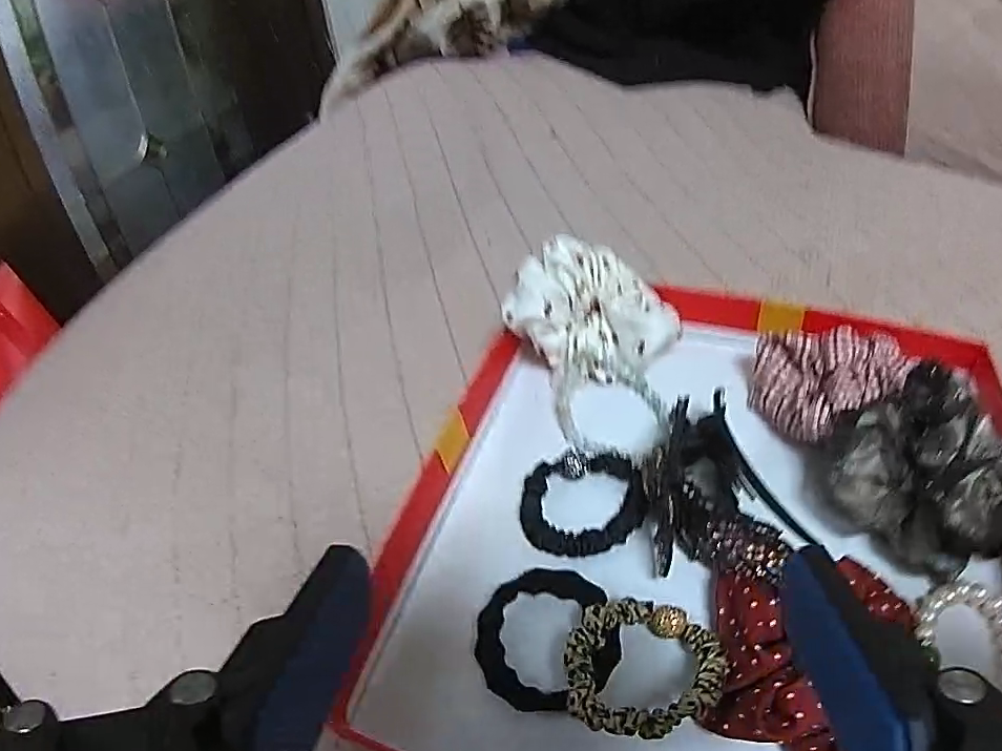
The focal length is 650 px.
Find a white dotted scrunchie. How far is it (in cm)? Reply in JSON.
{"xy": [588, 305], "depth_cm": 32.4}
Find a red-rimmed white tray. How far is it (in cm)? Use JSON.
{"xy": [418, 510], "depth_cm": 26.0}
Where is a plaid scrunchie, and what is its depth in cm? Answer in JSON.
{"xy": [815, 363], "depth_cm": 30.1}
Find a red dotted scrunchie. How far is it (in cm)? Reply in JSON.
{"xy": [767, 662], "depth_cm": 19.5}
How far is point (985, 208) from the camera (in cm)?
47.8
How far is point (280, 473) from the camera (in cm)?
30.5
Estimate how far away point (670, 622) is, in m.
0.23
